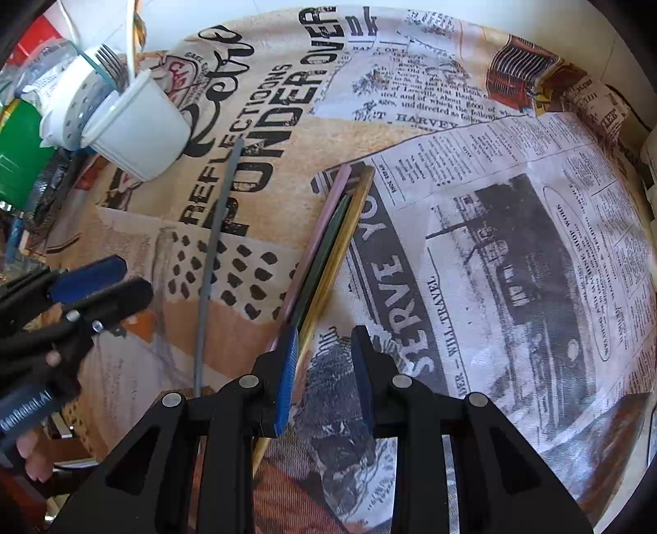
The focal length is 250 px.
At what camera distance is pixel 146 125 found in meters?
0.153

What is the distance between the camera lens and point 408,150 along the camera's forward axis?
0.150 m

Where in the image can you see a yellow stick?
(341, 248)

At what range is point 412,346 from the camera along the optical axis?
0.118 m

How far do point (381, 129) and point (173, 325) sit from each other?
0.203 meters

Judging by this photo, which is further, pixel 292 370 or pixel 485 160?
pixel 485 160

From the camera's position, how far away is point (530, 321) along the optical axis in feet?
0.344

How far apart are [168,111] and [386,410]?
0.901ft

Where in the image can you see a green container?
(16, 152)

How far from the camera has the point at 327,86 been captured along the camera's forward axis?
7.35 inches

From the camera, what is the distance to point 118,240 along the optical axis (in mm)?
195

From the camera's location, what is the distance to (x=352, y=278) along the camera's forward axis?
135 millimetres

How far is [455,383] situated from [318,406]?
0.073 meters

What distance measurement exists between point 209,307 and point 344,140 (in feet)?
0.480

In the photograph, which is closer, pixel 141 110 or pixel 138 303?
pixel 138 303

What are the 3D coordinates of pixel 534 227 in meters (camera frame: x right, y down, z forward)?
(0.135, -0.028, 0.116)

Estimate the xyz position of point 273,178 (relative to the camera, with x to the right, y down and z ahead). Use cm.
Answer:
(-3.4, -6.5, 16.6)

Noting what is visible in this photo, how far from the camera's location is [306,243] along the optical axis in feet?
0.484

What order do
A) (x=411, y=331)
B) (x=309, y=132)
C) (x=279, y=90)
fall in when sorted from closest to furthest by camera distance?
(x=411, y=331)
(x=309, y=132)
(x=279, y=90)
